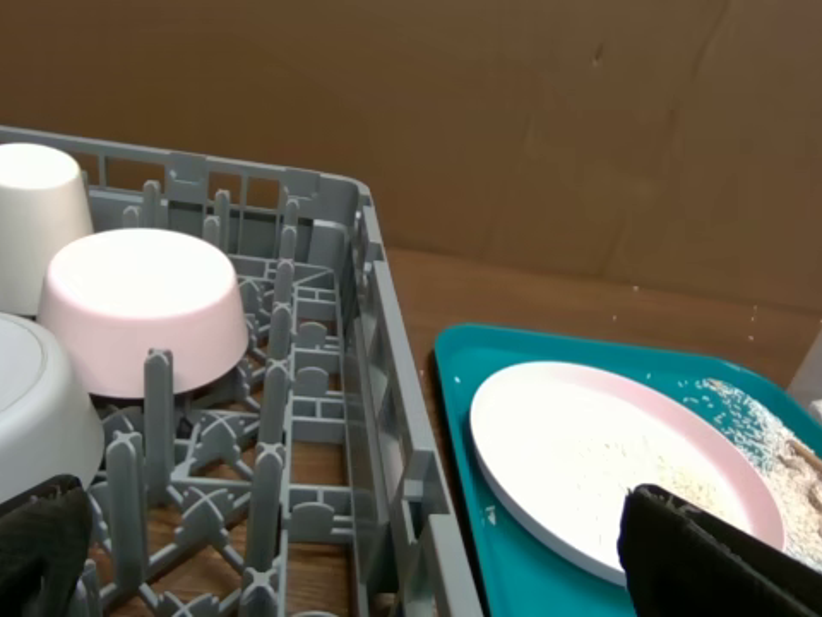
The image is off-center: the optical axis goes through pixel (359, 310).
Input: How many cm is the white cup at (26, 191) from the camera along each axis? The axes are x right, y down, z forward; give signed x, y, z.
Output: [-18.0, -6.4, 30.0]
